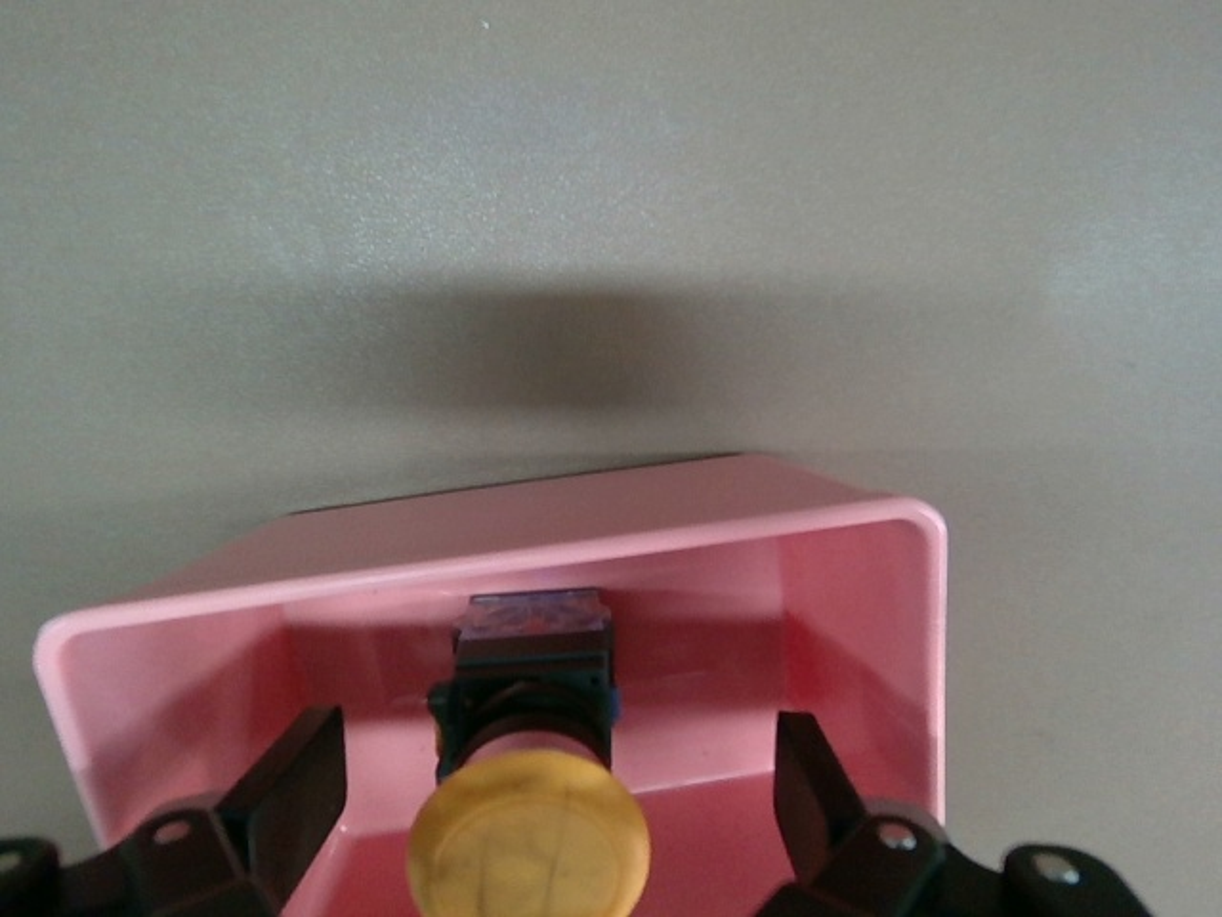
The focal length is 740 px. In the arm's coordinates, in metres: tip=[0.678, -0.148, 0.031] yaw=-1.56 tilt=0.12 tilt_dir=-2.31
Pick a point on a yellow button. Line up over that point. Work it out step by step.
Yellow button: pixel (529, 837)
Going straight down, the gripper lands at: (563, 667)
Offset right in the picture ~ -0.007 m
Offset up in the picture ~ 0.015 m (measured parallel to the ground, though from here the point appears below the landing spot)
Picture right, in the arm's axes = (cos(yaw), sin(yaw)) = (cos(-1.56), sin(-1.56)) = (0.011, -1.000)
Picture up, in the arm's axes = (-sin(yaw), cos(yaw)) = (1.000, 0.011)
Move = offset right * picture right + offset up * picture up = -0.007 * (0.011, -1.000) + 0.015 * (1.000, 0.011) = (0.015, 0.007) m
New position = tip + move = (0.678, -0.148) + (0.015, 0.007) = (0.693, -0.141) m
Distance to move = sqrt(0.015**2 + 0.007**2) = 0.017 m
Already lined up (within 0.02 m)? 0.017 < 0.02, so yes
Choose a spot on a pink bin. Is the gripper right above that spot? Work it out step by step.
Pink bin: pixel (478, 553)
Going straight down, the gripper lands at: (563, 667)
Offset right in the picture ~ -0.014 m
Offset up in the picture ~ 0.054 m
Picture right, in the arm's axes = (cos(yaw), sin(yaw)) = (cos(-1.56), sin(-1.56)) = (0.011, -1.000)
Picture up, in the arm's axes = (-sin(yaw), cos(yaw)) = (1.000, 0.011)
Move = offset right * picture right + offset up * picture up = -0.014 * (0.011, -1.000) + 0.054 * (1.000, 0.011) = (0.054, 0.015) m
New position = tip + move = (0.678, -0.148) + (0.054, 0.015) = (0.732, -0.133) m
Distance to move = sqrt(0.054**2 + 0.015**2) = 0.056 m
Lined up (within 0.02 m)? 0.056 >= 0.02, so no
